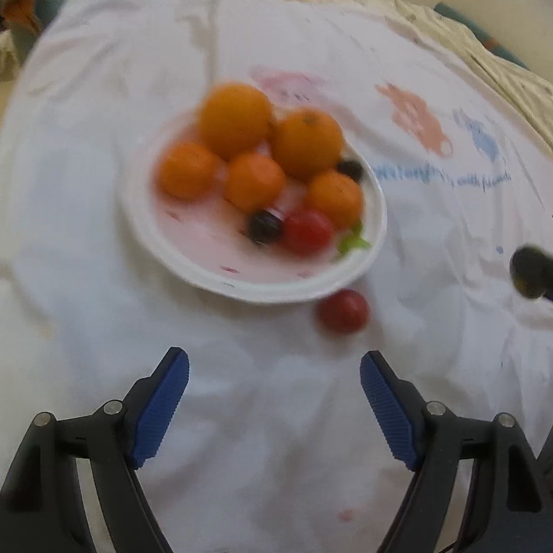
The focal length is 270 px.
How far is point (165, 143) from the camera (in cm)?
18.1
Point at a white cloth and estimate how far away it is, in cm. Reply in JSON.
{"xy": [273, 469], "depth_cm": 13.7}
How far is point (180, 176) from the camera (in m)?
0.165
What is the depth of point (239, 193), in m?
0.175
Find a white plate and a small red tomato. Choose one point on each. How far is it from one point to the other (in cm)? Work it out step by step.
White plate: at (202, 249), depth ≈ 17.5 cm
Small red tomato: at (343, 312), depth ≈ 16.9 cm
Gap across the image ≈ 10.1 cm
Depth gap = 17.5 − 16.9 = 0.6 cm
Straight-line distance = √(gap across the image² + depth gap²) = √(10.1² + 0.6²) = 10.1 cm
